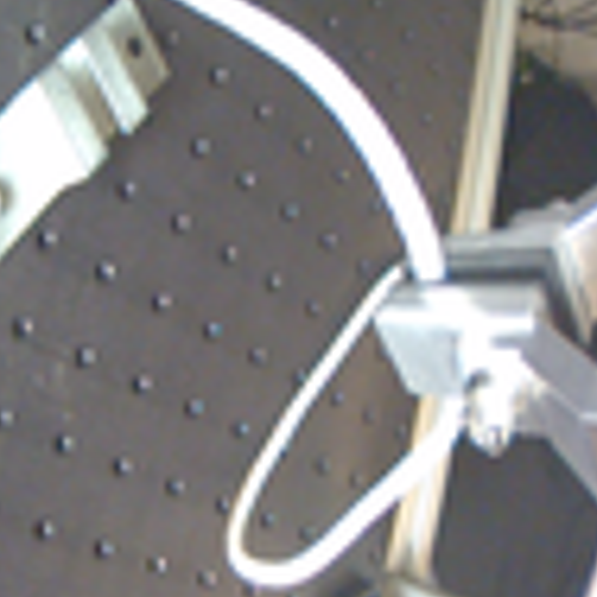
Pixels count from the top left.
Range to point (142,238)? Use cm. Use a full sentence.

The camera sees point (142,238) at a depth of 24.1 centimetres.

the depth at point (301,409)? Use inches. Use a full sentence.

The estimated depth of point (301,409) from the camera is 11.4 inches.

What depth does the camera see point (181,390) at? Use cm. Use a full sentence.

The distance between the lens and point (181,390) is 25.2 centimetres.

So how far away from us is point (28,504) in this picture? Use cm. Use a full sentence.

The range from the camera to point (28,504) is 21.3 centimetres.

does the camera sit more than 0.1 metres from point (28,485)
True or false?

True.

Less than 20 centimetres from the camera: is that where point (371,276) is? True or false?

False.

